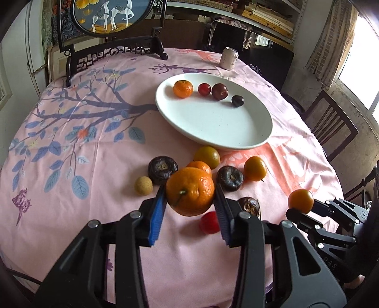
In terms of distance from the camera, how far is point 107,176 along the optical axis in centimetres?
18.4

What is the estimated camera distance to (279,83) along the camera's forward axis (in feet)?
4.231

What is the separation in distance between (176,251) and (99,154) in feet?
0.591

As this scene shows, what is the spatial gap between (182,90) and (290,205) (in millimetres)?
286

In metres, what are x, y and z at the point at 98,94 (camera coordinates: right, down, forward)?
(-0.228, -0.139, 0.295)

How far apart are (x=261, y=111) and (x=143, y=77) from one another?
12.69 inches

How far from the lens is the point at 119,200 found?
0.169m

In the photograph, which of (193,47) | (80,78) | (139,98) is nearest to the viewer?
(139,98)

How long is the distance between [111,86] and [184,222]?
36.6cm

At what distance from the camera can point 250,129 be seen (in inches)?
11.36

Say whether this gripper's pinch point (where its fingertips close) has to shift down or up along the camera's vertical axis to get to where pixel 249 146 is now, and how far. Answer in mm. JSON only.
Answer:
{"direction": "up", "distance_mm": 40}

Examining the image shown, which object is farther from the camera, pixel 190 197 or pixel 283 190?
pixel 283 190

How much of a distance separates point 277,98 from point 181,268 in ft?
1.800

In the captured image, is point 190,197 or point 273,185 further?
point 273,185

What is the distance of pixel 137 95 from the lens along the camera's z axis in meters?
0.303

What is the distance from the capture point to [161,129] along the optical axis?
0.253 metres

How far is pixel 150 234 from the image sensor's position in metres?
0.063

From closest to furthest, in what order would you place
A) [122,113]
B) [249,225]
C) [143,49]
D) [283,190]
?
[249,225] < [283,190] < [122,113] < [143,49]

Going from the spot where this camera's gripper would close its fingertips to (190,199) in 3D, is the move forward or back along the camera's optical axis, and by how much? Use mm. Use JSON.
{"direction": "back", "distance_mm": 36}

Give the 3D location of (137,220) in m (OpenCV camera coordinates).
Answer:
(-0.028, 0.038, 0.069)

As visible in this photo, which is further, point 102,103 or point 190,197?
point 102,103

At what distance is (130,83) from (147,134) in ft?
0.632

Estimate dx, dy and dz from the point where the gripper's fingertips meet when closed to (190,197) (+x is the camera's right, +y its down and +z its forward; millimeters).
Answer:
(1, -3, -35)

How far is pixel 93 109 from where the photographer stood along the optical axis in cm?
26.1

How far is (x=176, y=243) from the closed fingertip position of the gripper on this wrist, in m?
0.080

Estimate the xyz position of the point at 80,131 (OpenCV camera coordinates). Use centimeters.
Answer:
(-21.0, -3.6, 22.1)

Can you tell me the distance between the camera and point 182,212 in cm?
10.1
